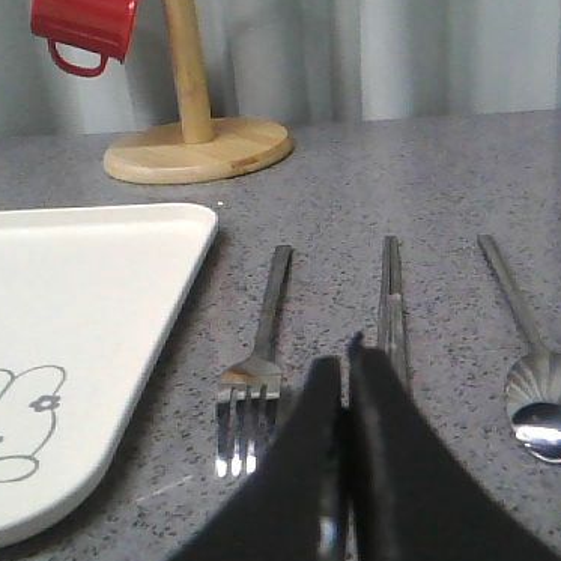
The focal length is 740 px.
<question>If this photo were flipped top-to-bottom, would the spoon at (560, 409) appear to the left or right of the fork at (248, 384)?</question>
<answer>Right</answer>
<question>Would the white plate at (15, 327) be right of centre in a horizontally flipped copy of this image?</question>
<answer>Yes</answer>
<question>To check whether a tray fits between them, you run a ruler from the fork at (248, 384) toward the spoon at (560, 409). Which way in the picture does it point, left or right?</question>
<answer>Right</answer>
